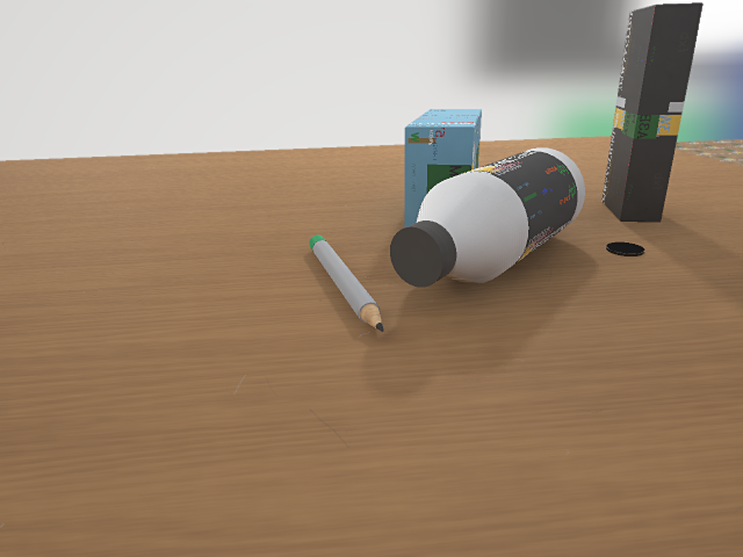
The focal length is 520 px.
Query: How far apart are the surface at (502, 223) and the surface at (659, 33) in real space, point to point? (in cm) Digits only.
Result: 20
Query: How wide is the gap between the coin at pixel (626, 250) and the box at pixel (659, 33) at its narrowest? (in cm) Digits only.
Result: 5
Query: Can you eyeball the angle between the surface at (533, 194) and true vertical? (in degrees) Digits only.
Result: 35
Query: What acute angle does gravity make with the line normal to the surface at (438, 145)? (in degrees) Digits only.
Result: 90
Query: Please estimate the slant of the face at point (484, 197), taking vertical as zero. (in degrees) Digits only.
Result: 48
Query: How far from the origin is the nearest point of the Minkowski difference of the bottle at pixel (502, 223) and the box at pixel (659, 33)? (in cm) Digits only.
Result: 6
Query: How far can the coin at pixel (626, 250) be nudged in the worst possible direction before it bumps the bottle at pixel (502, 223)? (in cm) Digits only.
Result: 3
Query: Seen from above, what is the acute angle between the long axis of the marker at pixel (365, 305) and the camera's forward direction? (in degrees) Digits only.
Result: 18
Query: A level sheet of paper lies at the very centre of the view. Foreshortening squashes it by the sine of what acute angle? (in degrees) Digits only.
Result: 23
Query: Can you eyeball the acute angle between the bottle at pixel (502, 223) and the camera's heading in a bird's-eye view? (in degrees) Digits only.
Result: 39
